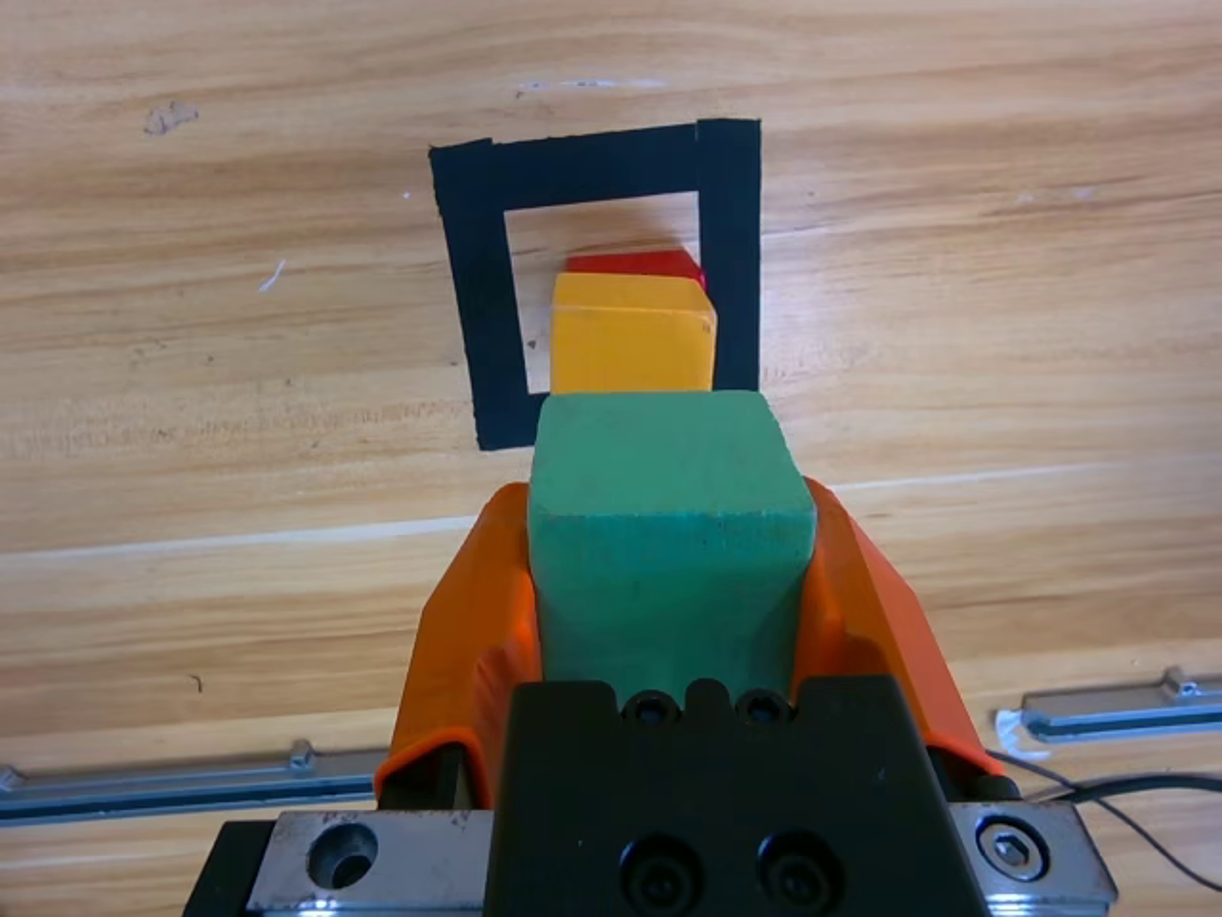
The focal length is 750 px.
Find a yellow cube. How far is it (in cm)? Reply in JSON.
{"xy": [631, 333], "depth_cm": 17.4}
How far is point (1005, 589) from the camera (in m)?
0.309
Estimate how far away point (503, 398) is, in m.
0.267
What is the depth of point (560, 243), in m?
0.244
